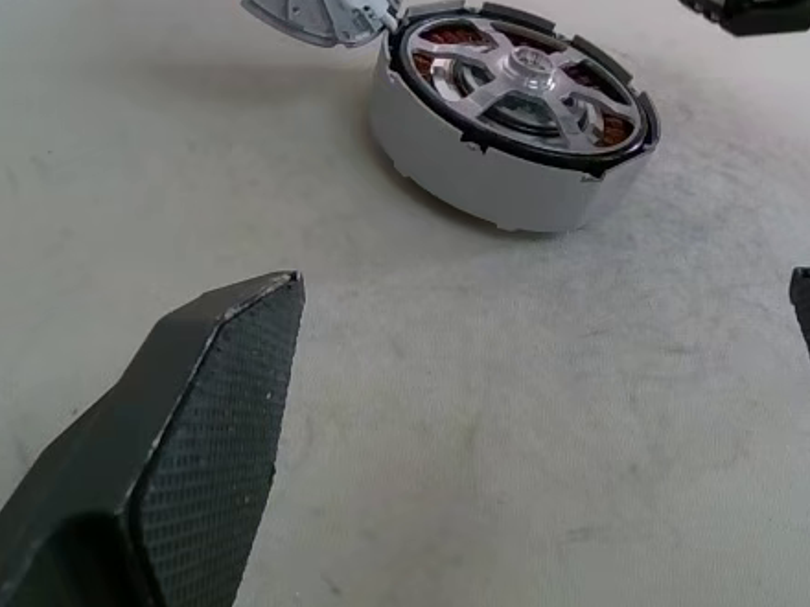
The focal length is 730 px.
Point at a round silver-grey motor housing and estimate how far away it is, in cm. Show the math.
Pixel: (514, 122)
Opposite edges: (382, 51), (633, 183)
Span in pixels = √((633 - 382)² + (183 - 51)²) = 284 px
Physical span ≈ 8.5 cm
Distance = focal length × physical span / span in pixels = 730 × 8.5 / 284 = 21.8 cm
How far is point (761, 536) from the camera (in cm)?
16.0
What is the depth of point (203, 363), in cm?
7.0
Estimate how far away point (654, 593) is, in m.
0.142
